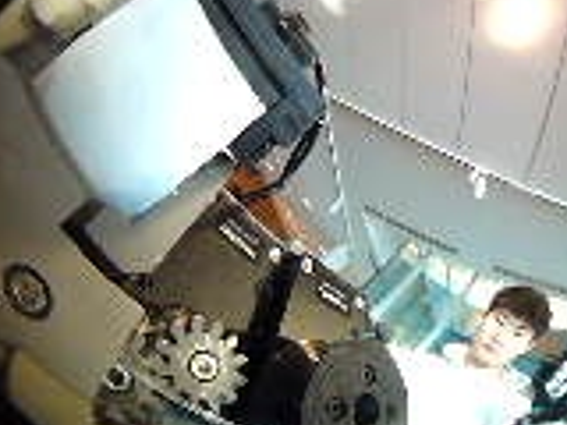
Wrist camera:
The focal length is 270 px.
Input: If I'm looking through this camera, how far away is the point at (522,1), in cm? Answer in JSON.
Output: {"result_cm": 69.4}
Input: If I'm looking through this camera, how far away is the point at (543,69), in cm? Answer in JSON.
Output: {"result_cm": 86.8}
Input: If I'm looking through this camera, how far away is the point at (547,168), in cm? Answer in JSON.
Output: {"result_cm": 127.1}
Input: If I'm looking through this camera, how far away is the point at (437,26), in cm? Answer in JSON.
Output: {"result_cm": 123.7}
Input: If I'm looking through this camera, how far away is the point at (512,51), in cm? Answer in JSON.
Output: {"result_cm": 95.1}
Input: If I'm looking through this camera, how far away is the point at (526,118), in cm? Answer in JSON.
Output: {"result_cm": 117.3}
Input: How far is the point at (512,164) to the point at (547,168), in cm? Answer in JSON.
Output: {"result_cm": 26.6}
